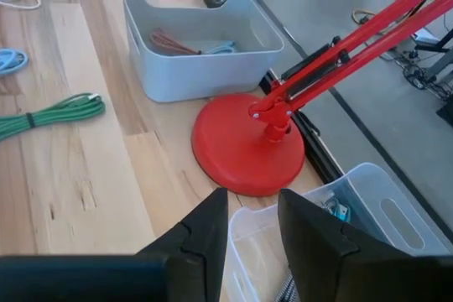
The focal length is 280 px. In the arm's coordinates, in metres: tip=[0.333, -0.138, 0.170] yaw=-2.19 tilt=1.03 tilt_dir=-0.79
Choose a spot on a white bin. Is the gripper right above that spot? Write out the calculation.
White bin: at (179, 78)
Spot straight below the gripper: (182, 288)
Gap right in the picture ≈ -0.034 m
Gap up in the picture ≈ 0.222 m
Picture right, in the arm's axes = (cos(yaw), sin(yaw)) = (cos(-2.19), sin(-2.19)) = (-0.580, -0.814)
Picture up, in the arm's axes = (-sin(yaw), cos(yaw)) = (0.814, -0.580)
Move = gap right * picture right + gap up * picture up = -0.034 * (-0.580, -0.814) + 0.222 * (0.814, -0.580) = (0.200, -0.101) m
New position = tip + move = (0.333, -0.138) + (0.200, -0.101) = (0.533, -0.239) m
Distance to move = sqrt(0.200^2 + (-0.101)^2) = 0.224 m
Lined up (within 0.02 m)? 0.224 >= 0.02, so no
